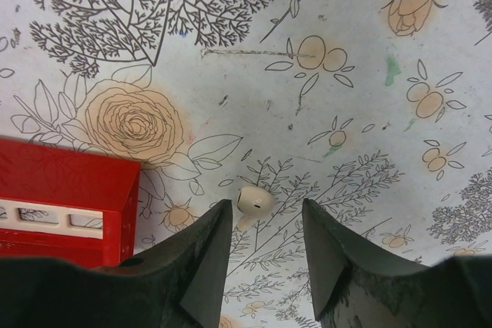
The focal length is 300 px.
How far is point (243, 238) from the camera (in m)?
0.173
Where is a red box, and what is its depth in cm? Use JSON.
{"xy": [31, 180], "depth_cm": 10.8}
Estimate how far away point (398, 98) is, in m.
0.131
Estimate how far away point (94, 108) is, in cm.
11.9
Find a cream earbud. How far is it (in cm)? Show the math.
Position in the image: (255, 199)
Edge pixels: (238, 208), (271, 209)
Size in the image = sqrt((271 - 238)^2 + (209 - 208)^2) = 33 px
Actual size ≈ 1.7 cm
Distance = focal length * actual size / size in the image = 300 * 1.7 / 33 = 15.5 cm
